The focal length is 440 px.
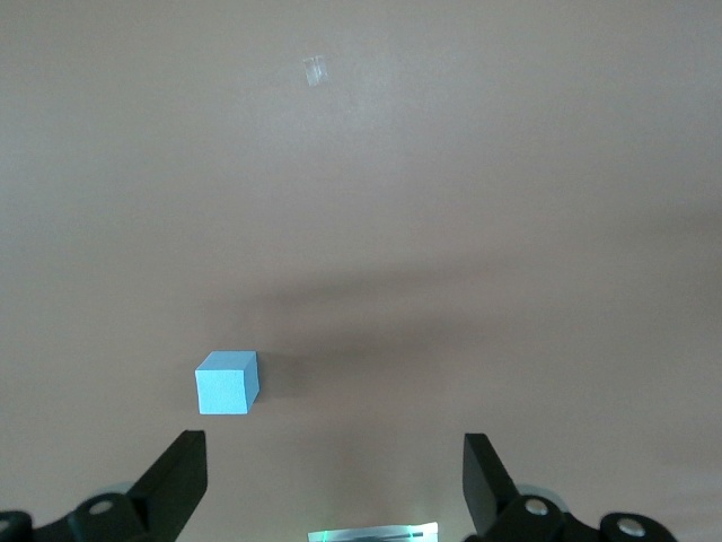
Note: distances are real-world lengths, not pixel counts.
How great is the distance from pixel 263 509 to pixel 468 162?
0.582 m

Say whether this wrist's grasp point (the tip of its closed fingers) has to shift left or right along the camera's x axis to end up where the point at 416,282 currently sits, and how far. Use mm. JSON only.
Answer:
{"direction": "right", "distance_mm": 78}

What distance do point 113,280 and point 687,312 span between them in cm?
76.1

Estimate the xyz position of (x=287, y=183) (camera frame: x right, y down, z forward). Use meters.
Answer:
(-0.095, -0.113, 0.534)

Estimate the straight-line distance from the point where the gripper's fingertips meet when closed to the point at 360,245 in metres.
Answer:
0.403

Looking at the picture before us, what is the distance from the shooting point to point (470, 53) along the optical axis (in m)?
0.497

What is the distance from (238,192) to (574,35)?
43.2cm

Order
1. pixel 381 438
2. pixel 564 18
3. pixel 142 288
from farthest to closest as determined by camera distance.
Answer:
pixel 381 438 > pixel 142 288 > pixel 564 18

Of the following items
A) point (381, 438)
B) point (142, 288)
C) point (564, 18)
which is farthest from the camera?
point (381, 438)

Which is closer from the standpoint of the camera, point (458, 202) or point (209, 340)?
point (458, 202)

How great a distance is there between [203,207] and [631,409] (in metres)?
0.646

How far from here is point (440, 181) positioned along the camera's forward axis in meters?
0.534

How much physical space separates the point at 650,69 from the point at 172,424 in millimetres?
763

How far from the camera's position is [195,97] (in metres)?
0.508

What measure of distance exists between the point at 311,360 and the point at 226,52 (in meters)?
0.393

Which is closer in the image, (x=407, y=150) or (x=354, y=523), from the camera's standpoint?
(x=407, y=150)

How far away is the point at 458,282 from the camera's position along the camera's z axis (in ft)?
1.864

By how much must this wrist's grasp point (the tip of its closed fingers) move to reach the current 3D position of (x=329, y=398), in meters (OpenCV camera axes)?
(-0.038, 0.108, 0.447)

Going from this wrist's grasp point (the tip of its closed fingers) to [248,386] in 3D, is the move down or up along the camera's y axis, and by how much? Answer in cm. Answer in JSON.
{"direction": "down", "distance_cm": 7.7}

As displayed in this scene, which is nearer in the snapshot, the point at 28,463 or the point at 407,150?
the point at 407,150

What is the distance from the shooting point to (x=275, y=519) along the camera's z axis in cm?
66.5

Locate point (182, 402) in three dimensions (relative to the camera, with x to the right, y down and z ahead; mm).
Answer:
(-256, 178, 611)

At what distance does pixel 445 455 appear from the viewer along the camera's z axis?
63.4cm

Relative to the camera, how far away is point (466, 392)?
609 mm

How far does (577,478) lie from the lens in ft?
2.121

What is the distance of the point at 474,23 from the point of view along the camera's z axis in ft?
1.603

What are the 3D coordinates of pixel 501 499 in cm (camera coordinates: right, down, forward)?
(3.6, 5.9, 11.4)
